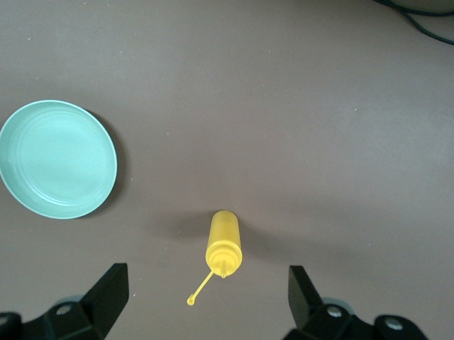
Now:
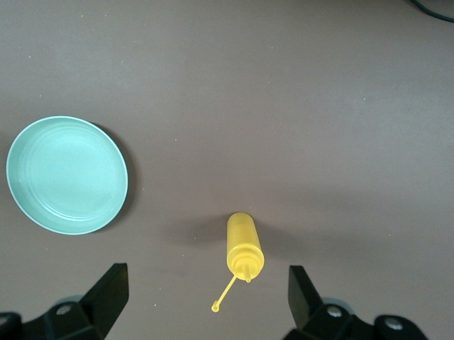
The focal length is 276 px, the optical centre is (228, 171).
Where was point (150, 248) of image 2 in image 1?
[133, 238]
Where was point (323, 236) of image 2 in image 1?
[305, 241]
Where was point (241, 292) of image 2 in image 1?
[218, 288]
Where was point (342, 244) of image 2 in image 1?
[322, 250]
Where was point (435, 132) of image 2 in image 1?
[421, 147]
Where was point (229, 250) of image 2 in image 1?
[209, 245]
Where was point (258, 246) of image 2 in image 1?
[238, 244]
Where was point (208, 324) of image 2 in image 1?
[185, 317]
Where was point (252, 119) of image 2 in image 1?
[244, 119]
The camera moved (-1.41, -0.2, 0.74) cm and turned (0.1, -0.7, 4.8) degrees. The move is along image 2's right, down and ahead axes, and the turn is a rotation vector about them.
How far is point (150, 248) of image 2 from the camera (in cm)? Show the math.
In image 1: (133, 238)
Lens distortion: small
With the camera's turn undone = (133, 238) rotated by (-0.1, 0.7, -4.8) degrees = (143, 246)
Parallax in x = 143 - 150 = -7 px, too small to triangulate
Depth ~ 49.6 cm
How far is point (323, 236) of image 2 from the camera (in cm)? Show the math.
In image 1: (305, 241)
Lens distortion: small
With the camera's turn undone = (305, 241) rotated by (-0.1, 0.7, -4.8) degrees = (314, 235)
Parallax in x = 314 - 323 = -9 px, too small to triangulate
Depth ~ 48.9 cm
